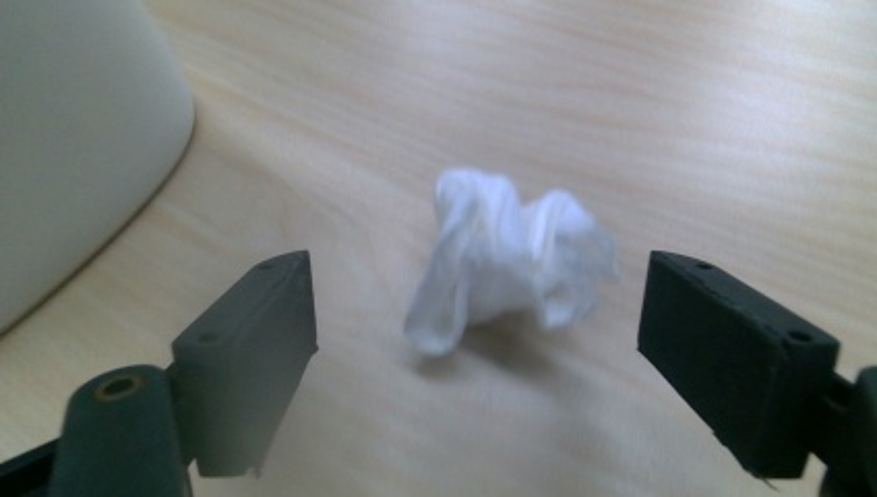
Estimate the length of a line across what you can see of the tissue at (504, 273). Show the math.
Actual size ≈ 5.1 cm
Edges: (430, 257), (596, 294)
Size in pixels = √((596 - 430)² + (294 - 257)²) = 170 px
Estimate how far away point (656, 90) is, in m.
0.20
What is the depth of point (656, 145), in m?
0.19
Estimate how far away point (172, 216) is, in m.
0.18
